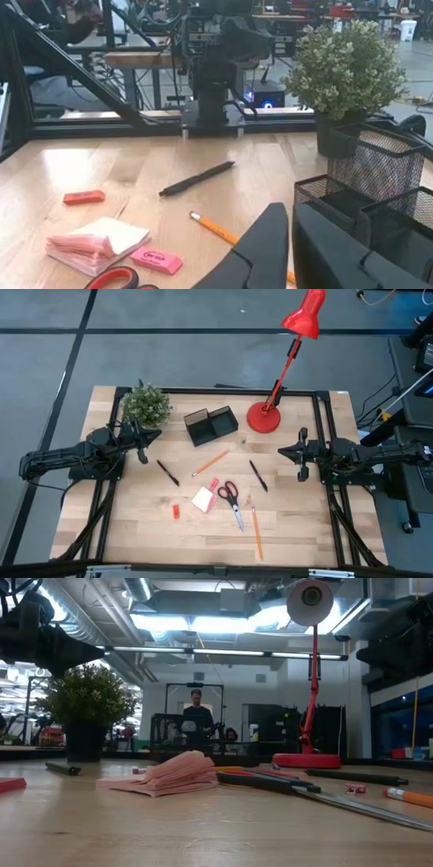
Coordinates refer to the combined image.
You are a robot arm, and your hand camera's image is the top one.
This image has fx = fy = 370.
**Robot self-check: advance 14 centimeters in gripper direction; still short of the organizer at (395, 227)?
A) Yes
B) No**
A

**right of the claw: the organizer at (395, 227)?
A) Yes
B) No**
A

